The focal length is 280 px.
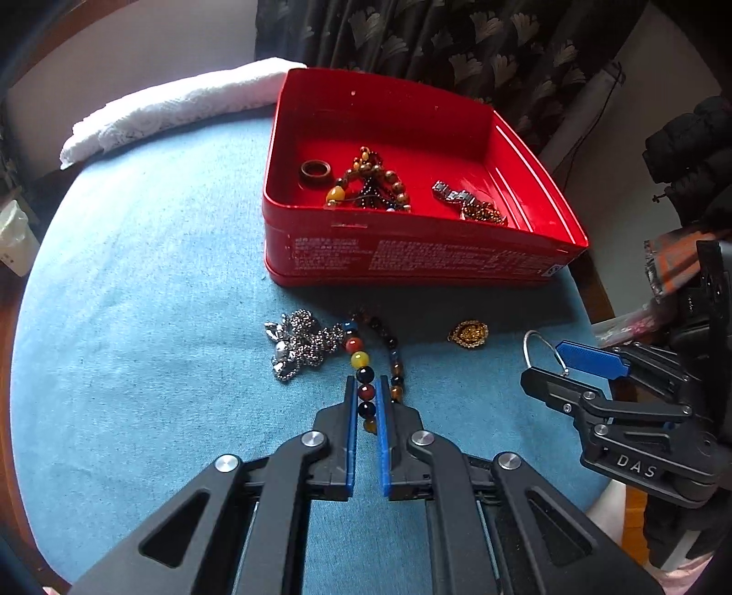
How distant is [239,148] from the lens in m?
0.220

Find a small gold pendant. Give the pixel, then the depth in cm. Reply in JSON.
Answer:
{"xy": [468, 333], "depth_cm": 18.4}

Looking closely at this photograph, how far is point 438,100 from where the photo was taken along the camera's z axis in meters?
0.255

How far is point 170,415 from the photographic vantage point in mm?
122

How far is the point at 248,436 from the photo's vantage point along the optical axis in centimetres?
13.0

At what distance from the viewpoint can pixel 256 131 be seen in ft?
0.776

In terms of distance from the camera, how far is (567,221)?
0.197 metres

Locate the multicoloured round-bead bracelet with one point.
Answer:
(362, 366)

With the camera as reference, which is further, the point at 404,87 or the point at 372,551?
the point at 404,87

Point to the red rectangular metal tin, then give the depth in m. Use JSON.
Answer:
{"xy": [412, 256], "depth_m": 0.160}

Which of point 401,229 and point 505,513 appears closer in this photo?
point 505,513

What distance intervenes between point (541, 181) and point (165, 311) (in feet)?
1.113

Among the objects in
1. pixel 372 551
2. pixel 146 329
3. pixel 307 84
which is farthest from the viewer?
pixel 307 84

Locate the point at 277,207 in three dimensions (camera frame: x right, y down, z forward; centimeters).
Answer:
(-3.9, -4.6, 11.3)

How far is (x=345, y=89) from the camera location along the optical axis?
0.765 feet

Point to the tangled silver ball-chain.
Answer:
(300, 343)

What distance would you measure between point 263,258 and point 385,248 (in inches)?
3.32

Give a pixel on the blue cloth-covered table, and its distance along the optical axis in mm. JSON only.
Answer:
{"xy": [137, 321], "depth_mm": 137}

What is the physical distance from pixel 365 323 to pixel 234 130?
0.252 m

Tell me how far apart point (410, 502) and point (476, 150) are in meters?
0.383

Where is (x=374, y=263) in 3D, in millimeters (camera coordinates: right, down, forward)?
(5, -28, 161)

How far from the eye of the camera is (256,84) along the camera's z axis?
0.226m
